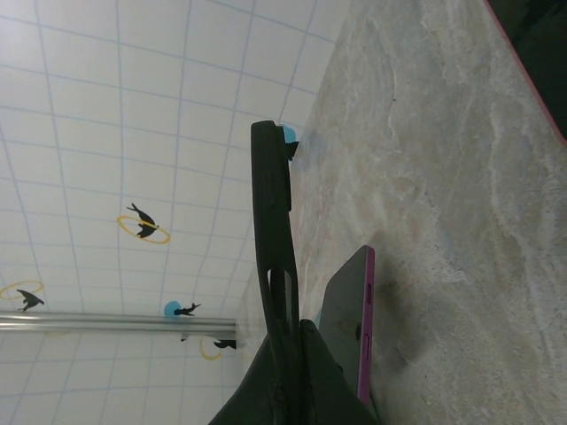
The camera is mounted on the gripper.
Work out how far the black case at (x=270, y=221) is from the camera's viewpoint. Answer: 8.7 cm.
Tell me the distance from the camera to point (x=123, y=182). Answer: 60.2 cm.
Am I right that point (x=322, y=88) is closer to the camera than point (x=330, y=217), or not? Reply YES or NO. Answer: NO.
From where this photo was taken, how far away is point (x=365, y=288)? Answer: 24.1 cm.
